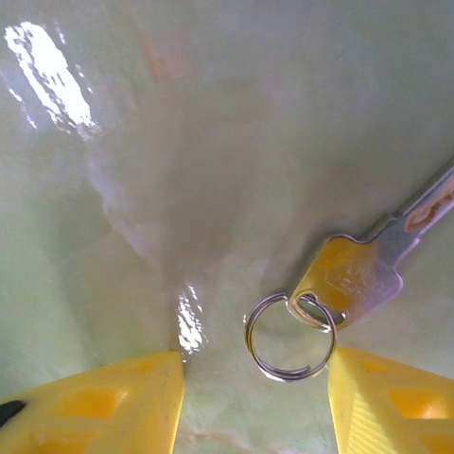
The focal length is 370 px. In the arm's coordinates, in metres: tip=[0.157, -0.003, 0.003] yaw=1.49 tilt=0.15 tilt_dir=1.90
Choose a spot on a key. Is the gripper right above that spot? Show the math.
Key: pixel (350, 276)
Spot straight below the gripper: (254, 342)
Offset right in the image ~ 0.020 m
Offset up in the image ~ 0.022 m
Image right, in the arm's axes = (cos(yaw), sin(yaw)) = (cos(1.49), sin(1.49)) = (0.081, 0.997)
Image up, in the arm's axes = (-sin(yaw), cos(yaw)) = (-0.997, 0.081)
Move = offset right * image right + offset up * image up = 0.020 * (0.081, 0.997) + 0.022 * (-0.997, 0.081) = (-0.020, 0.022) m
New position = tip + move = (0.157, -0.003) + (-0.020, 0.022) = (0.137, 0.019) m
Length of the move = sqrt((-0.020)**2 + 0.022**2) = 0.030 m
Lined up (within 0.02 m)? 0.030 >= 0.02, so no
